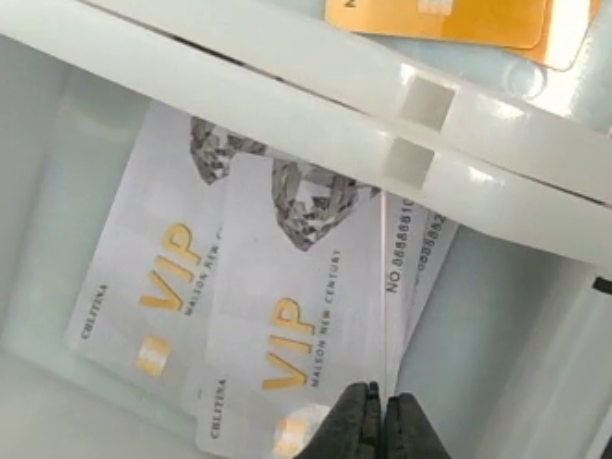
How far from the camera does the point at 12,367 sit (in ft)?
0.763

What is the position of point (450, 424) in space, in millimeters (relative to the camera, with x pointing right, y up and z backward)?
(39, -52, -207)

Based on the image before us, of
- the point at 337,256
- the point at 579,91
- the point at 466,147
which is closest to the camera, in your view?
the point at 466,147

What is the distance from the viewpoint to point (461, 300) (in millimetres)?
204

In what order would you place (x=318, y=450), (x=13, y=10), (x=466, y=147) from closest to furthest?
(x=318, y=450), (x=466, y=147), (x=13, y=10)

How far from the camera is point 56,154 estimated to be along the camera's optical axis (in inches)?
9.05

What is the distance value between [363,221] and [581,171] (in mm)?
81

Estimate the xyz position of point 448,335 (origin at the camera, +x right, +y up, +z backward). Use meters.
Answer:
(0.038, -0.028, -0.205)

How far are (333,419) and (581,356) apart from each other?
0.060 meters

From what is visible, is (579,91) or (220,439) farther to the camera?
(220,439)

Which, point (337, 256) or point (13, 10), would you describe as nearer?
point (13, 10)

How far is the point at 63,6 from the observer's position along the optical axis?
0.485 ft

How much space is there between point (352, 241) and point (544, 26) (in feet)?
0.230

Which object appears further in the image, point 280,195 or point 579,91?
point 280,195

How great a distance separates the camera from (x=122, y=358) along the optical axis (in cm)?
23.3

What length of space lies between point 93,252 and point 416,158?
132 mm

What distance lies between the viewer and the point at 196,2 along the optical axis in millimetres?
136

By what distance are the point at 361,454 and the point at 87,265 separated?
0.150 metres

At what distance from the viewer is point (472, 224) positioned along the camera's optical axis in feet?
0.424

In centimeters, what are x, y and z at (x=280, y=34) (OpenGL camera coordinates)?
(-0.4, 3.1, -13.2)

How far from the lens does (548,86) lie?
0.625ft

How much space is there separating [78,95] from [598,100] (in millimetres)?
137

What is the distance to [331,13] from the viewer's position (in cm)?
20.4
